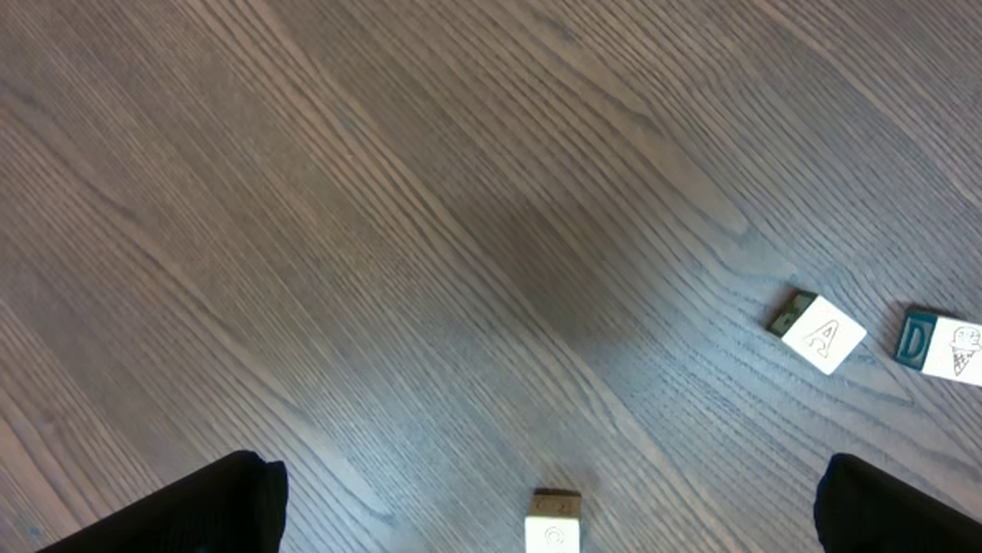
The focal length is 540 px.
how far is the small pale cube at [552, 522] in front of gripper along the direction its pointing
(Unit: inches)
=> 5.7 inches or so.
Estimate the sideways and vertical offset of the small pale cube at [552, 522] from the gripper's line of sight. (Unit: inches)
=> Move 0.5 inches to the right and 6.9 inches down.
